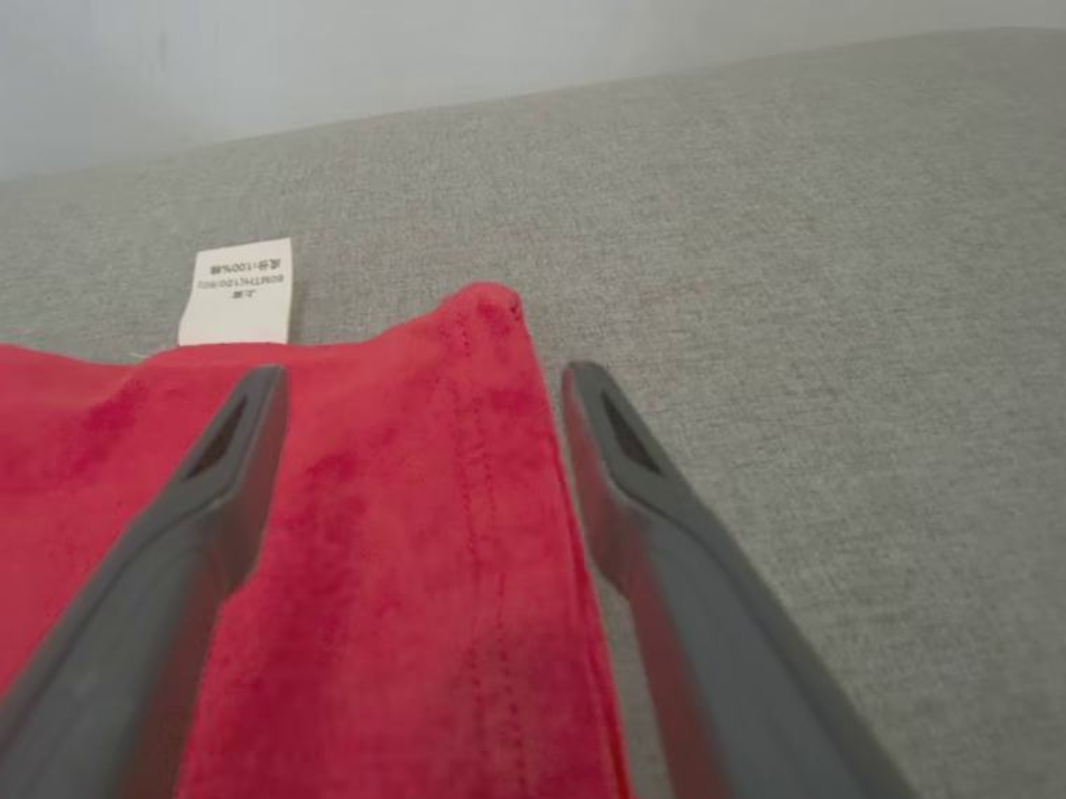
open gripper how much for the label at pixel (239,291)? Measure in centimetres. 2.8 cm
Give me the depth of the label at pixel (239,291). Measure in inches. 7.1 in
